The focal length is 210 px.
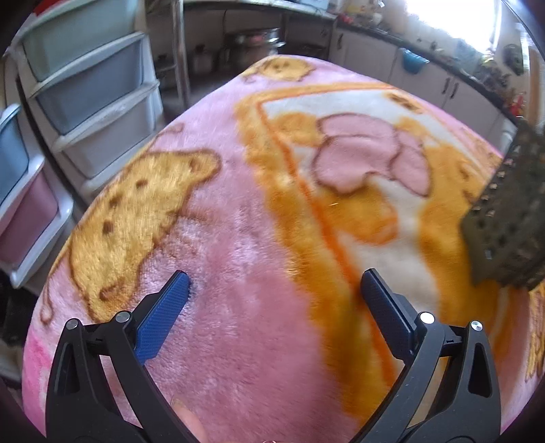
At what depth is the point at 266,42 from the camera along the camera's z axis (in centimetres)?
59.5

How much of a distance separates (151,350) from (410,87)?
61.44 inches

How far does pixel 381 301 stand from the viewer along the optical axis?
0.273 feet

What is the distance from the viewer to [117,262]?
10.8cm

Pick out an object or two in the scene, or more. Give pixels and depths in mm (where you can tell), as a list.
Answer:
- pink blanket [258, 340]: 90 mm
- grey lattice utensil holder [507, 218]

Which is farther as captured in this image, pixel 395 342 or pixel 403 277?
pixel 403 277

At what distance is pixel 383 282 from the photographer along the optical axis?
0.295ft

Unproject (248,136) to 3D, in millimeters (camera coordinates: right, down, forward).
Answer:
(-22, -76, 187)

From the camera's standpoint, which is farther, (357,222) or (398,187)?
(398,187)

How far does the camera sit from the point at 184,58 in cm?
38.9

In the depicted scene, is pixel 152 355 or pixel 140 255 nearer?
pixel 152 355

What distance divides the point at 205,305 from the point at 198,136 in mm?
158

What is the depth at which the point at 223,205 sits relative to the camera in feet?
0.452

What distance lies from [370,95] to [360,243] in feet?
1.020

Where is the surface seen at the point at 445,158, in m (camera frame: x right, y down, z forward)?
(0.235, -0.079, 0.203)

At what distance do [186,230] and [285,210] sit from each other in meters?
0.066

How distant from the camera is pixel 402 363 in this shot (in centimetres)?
8.0

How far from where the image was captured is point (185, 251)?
0.117 meters
